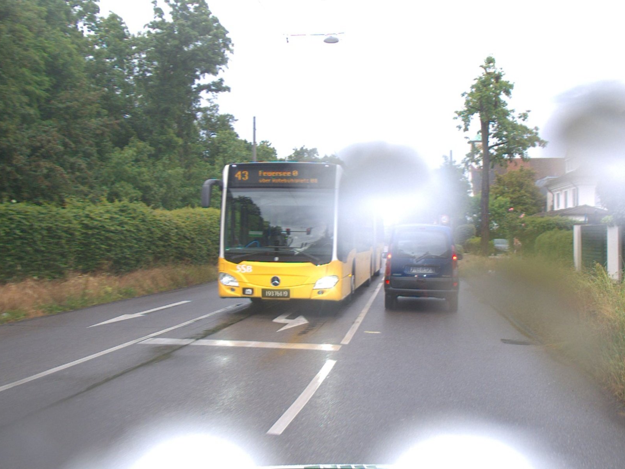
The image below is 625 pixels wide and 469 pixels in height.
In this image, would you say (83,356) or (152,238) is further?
(152,238)

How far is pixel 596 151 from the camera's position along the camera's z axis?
5115cm

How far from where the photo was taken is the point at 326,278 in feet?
40.3

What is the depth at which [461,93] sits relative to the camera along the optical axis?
93.1 ft

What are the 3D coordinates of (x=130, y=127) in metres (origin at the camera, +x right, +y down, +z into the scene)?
(-11.32, -6.32, 39.44)

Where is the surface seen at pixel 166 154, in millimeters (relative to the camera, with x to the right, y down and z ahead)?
(-8526, -4405, 36825)

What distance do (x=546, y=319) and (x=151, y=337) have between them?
249 inches

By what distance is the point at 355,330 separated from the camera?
9974 millimetres

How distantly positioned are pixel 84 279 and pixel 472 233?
55.1 meters

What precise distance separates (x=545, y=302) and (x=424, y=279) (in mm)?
2994

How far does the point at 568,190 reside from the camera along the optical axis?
52.7 metres

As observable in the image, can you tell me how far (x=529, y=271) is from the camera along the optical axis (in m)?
12.5

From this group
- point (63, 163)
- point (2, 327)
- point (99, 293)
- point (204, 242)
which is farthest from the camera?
point (63, 163)

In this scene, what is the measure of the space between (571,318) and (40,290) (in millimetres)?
10095

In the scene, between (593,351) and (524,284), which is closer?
(593,351)

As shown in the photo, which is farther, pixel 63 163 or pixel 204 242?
pixel 63 163

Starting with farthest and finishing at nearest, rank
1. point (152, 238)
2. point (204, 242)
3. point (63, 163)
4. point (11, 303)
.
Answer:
point (63, 163), point (204, 242), point (152, 238), point (11, 303)

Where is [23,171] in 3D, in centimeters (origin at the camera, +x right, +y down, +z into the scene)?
(-1071, -221, 2348)

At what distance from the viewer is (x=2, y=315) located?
11.5m

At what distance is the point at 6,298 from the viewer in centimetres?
1196

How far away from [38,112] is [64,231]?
14976 millimetres

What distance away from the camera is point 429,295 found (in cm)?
1352

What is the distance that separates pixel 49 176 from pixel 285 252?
16.4 m
